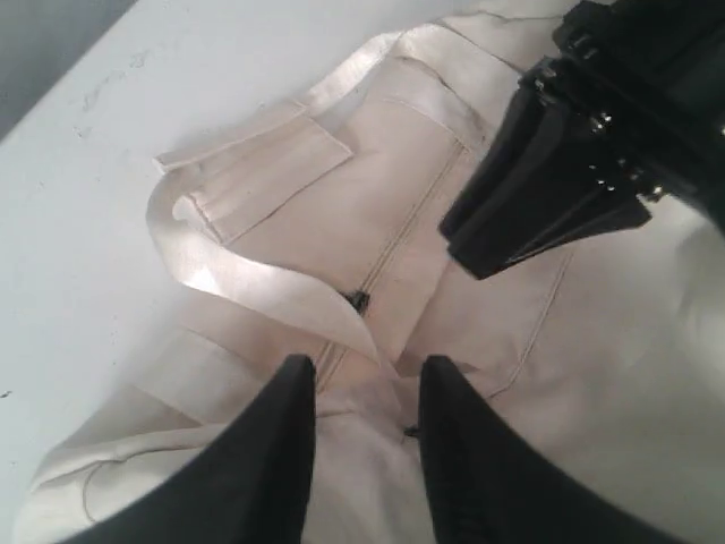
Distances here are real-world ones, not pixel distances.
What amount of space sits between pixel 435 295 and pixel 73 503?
213 mm

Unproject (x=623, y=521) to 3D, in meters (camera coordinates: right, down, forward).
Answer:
(0.030, 0.031, 0.064)

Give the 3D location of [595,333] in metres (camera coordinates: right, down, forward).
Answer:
(0.137, 0.051, 0.329)

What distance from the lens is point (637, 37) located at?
6.16 inches

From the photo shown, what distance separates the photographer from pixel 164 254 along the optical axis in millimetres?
308

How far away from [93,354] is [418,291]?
19.4 centimetres

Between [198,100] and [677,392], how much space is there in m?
0.367

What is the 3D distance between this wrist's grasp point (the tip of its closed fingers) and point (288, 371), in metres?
0.022

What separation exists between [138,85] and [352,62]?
6.42 inches

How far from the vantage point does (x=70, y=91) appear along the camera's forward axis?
1.376 ft

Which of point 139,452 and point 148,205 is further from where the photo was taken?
point 148,205

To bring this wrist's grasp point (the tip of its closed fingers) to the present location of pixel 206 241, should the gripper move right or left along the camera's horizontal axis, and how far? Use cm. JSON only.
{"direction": "left", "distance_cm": 8.3}

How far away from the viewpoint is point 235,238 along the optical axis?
348 mm

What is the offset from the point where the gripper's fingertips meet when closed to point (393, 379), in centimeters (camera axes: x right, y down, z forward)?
(1.6, 4.0, 18.4)

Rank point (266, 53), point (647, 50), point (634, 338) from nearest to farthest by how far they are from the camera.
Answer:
point (647, 50)
point (634, 338)
point (266, 53)

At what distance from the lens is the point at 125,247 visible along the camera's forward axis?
361mm

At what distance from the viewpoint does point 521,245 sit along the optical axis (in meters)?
0.189

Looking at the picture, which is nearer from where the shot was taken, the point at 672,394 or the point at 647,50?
the point at 647,50

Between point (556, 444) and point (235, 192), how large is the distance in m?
0.246

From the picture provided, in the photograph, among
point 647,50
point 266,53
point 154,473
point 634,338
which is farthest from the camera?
point 266,53

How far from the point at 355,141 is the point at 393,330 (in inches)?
5.53

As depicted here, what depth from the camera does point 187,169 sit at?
1.252 ft

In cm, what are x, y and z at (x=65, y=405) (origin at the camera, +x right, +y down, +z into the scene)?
(-16.4, 8.8, 31.4)

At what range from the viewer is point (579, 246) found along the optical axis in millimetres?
359

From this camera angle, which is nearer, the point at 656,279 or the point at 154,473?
the point at 154,473

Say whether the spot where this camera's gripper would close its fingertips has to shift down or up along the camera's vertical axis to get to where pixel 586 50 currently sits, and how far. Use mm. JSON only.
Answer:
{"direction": "up", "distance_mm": 89}

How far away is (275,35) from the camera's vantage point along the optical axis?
457 mm
